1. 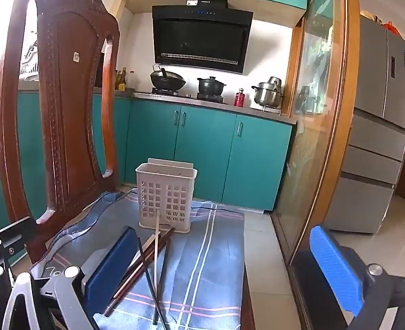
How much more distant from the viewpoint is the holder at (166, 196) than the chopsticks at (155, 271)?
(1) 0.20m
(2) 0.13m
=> 2
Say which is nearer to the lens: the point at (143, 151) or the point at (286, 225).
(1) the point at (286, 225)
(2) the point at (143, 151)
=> 1
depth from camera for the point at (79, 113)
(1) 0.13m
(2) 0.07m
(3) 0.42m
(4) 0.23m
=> 3
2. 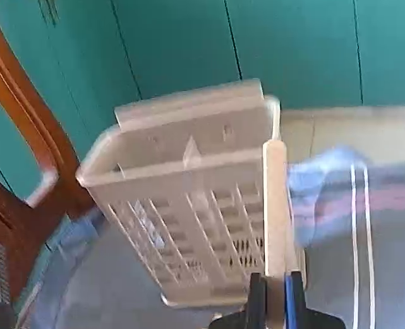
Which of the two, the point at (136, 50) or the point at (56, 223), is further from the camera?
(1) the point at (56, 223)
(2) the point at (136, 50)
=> 2
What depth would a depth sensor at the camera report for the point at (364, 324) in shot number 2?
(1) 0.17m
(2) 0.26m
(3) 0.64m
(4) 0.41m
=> 2
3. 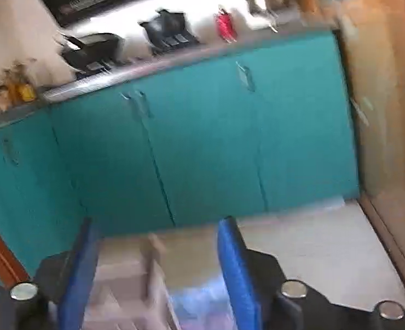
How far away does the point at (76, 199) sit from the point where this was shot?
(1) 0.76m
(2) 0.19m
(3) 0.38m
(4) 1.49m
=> 4
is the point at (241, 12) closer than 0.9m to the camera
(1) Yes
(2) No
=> 2
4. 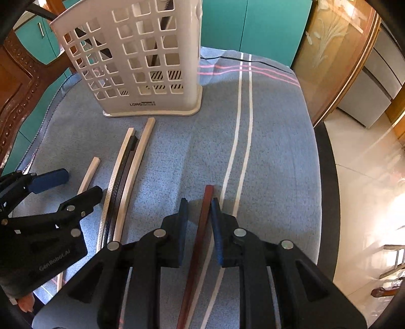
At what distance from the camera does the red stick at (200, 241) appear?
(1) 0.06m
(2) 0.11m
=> 2
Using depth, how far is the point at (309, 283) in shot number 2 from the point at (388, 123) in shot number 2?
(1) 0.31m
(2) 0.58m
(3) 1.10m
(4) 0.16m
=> 3
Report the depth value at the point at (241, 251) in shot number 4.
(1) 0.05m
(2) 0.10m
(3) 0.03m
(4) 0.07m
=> 4
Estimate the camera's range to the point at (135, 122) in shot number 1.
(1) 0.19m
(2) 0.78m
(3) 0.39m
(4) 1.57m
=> 4
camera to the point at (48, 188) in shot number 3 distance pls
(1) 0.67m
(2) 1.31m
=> 2
